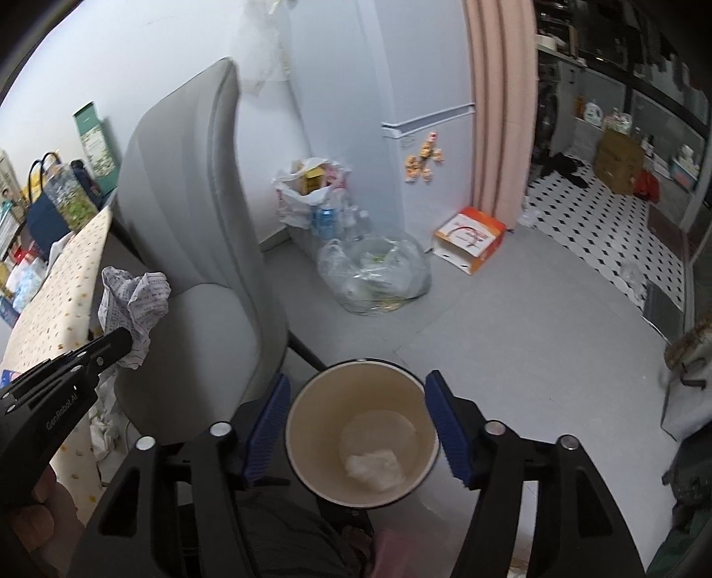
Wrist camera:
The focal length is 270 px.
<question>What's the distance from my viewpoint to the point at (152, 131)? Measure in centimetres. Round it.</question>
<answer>37</answer>
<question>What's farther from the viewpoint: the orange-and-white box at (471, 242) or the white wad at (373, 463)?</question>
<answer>orange-and-white box</answer>
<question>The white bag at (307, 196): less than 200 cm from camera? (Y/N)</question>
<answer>Y</answer>
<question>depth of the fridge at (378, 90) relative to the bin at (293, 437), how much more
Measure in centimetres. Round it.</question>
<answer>17</answer>
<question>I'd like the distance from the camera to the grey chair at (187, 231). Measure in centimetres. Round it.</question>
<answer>50</answer>
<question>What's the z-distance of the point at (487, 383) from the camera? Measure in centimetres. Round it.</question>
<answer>76</answer>
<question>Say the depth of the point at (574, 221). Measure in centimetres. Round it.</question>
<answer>109</answer>
